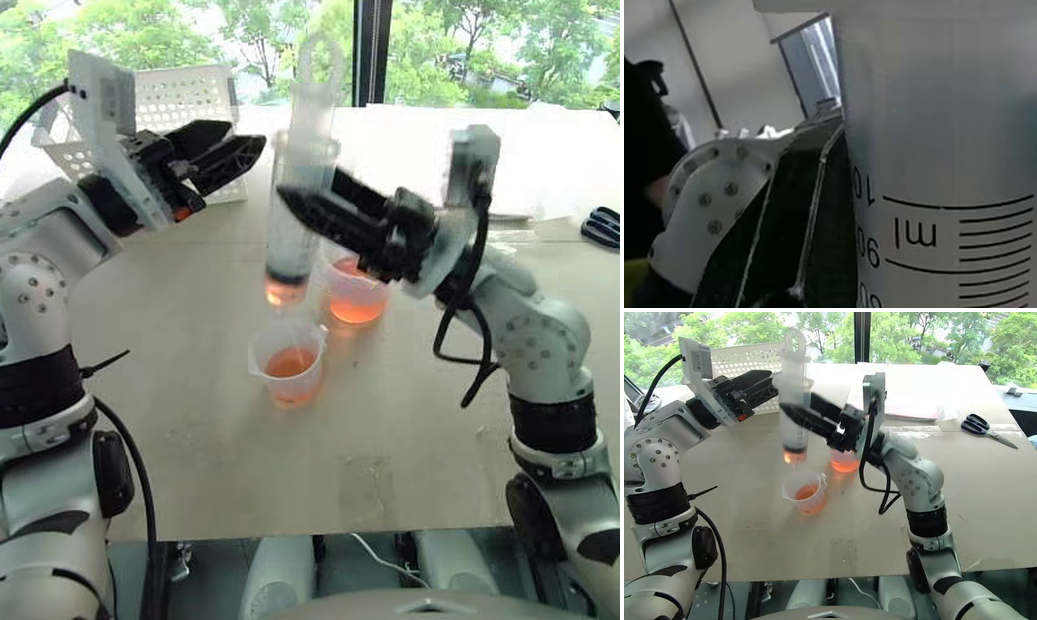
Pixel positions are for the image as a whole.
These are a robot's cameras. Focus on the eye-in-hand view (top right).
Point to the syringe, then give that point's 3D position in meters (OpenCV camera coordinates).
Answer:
(950, 190), at (0.017, 0.005, 0.085)

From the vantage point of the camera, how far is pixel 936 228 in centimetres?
8.7

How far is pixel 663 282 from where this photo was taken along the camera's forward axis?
284 mm

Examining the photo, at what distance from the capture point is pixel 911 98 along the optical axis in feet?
0.270

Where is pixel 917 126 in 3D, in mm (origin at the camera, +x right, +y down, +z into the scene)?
(12, -4, 84)

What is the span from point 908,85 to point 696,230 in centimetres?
20.9

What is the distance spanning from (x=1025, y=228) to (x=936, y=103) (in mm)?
23

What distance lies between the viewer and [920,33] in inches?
3.06

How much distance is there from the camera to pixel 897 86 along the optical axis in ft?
0.270

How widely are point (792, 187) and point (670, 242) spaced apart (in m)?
0.213

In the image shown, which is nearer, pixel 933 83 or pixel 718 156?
pixel 933 83

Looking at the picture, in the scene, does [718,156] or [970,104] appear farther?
[718,156]

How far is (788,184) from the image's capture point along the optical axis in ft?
0.259

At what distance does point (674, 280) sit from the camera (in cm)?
28.0

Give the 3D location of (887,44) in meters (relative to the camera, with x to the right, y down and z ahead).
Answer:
(0.008, -0.015, 0.080)

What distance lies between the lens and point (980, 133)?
3.20 inches

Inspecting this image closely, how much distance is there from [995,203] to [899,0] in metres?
0.031
